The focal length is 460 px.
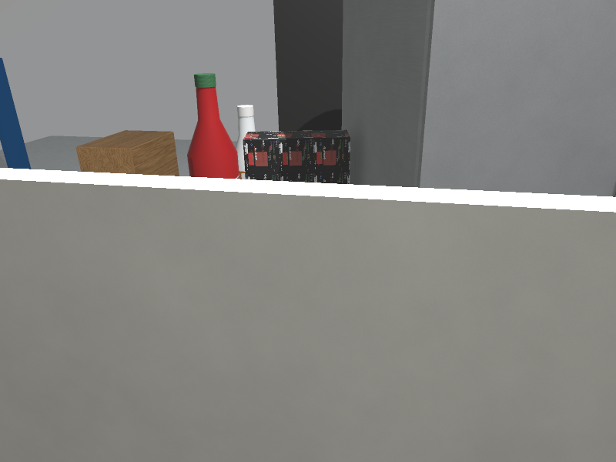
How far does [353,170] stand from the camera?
77.0 centimetres

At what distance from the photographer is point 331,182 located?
721 mm

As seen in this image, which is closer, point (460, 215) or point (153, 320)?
point (460, 215)

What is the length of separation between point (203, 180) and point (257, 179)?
48.6cm

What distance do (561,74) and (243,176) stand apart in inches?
22.17

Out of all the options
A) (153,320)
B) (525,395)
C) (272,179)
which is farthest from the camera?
(272,179)

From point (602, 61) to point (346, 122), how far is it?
42.0cm

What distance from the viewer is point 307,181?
0.720 meters

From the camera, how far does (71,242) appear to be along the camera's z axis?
0.825 ft

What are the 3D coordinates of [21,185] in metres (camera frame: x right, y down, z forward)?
(-0.152, -0.024, 0.244)

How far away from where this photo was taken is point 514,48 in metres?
0.435

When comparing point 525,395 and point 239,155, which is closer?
point 525,395

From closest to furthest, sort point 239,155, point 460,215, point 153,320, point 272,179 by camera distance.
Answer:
point 460,215 → point 153,320 → point 272,179 → point 239,155

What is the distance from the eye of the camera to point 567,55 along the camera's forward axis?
444mm

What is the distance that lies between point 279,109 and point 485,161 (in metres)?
0.860

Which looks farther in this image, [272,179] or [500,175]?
[272,179]

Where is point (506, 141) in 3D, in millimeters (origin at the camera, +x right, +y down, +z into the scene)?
(203, -92, 470)

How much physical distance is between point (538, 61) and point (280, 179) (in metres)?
0.391

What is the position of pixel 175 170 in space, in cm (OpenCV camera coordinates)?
(-77.0, -35.0, 266.8)

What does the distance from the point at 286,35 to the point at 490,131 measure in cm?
85.0

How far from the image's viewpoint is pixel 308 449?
0.901ft

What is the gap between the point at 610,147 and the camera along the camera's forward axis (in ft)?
1.601

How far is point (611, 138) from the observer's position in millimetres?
484
